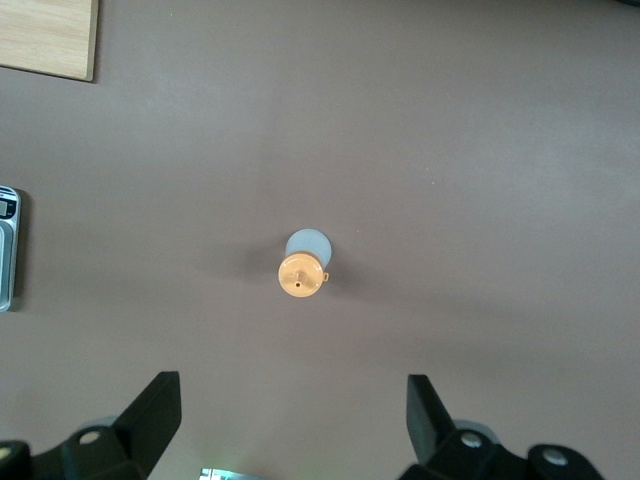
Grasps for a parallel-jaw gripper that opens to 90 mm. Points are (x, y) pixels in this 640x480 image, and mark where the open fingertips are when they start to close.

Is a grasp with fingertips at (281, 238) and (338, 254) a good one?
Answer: No

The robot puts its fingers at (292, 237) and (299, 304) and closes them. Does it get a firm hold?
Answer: Yes

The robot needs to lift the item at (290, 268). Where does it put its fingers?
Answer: [[273, 261], [330, 280]]

